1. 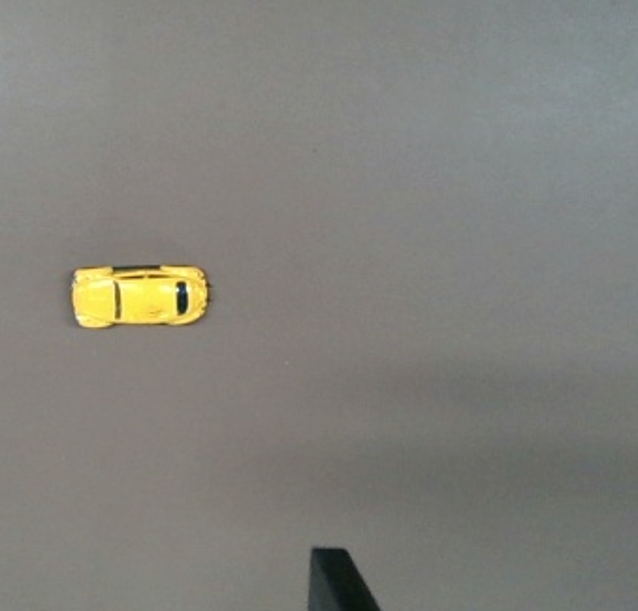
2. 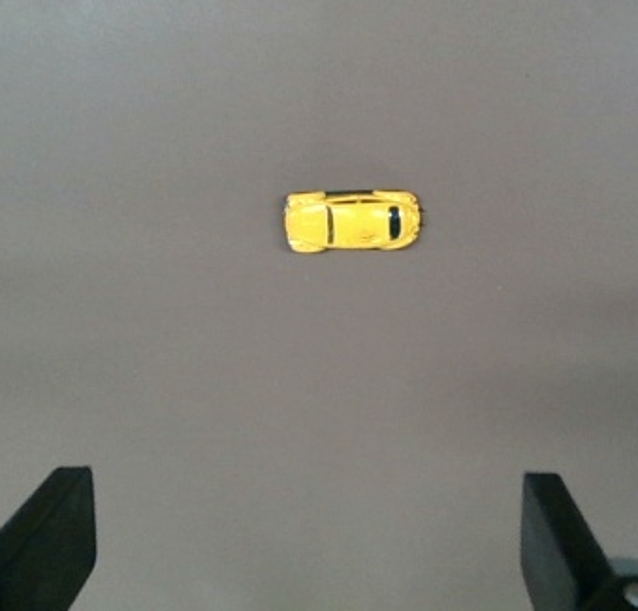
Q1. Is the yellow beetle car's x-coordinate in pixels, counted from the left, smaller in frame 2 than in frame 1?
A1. no

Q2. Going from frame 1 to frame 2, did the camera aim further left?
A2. yes

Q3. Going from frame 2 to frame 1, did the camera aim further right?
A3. yes

